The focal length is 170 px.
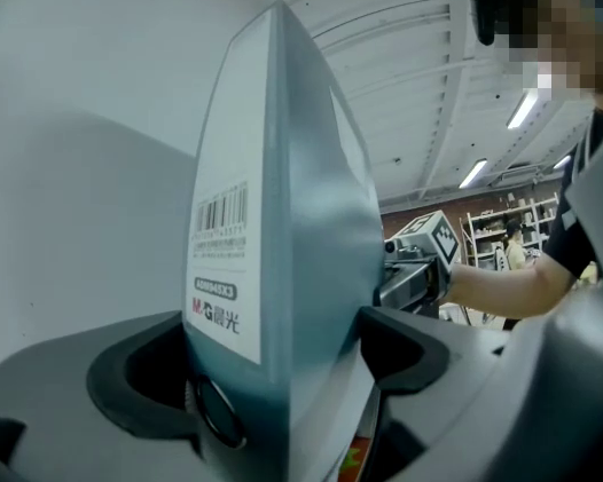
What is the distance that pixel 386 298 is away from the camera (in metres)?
0.160

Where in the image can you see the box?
(295, 277)

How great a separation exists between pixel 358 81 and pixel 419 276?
1879 millimetres

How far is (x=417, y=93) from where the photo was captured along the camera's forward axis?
1294 mm

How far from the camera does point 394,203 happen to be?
4.637 metres

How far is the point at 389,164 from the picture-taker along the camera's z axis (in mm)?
2745

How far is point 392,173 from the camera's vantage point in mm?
3082

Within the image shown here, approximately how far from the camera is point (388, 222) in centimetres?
495.6

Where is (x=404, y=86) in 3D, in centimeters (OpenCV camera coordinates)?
(108.3, -150.8, 122.9)

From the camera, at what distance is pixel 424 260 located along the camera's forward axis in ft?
0.677

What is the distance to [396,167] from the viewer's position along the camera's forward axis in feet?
9.437

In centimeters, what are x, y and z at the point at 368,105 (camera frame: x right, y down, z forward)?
(76.5, -143.8, 151.0)
